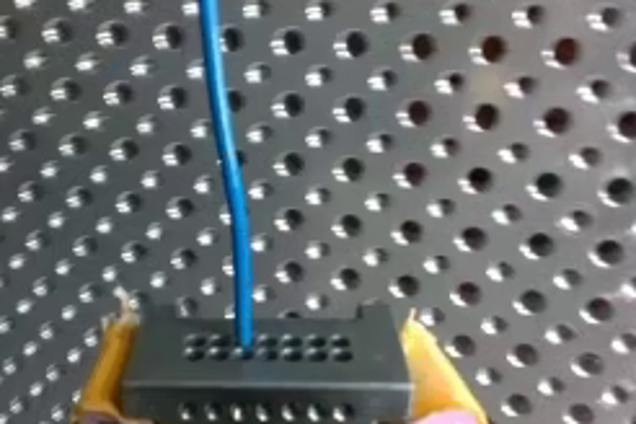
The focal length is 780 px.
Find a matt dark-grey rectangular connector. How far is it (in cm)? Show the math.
Pixel: (319, 376)
Edge pixels: (127, 367), (407, 367)
Size in pixels = 407 - 127 = 280 px
True size ~ 4.0 cm
Depth = focal length * true size / size in pixels = 780 * 4.0 / 280 = 11.1 cm
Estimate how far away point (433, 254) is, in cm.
25.8
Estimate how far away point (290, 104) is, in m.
0.255
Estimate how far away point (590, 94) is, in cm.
22.8
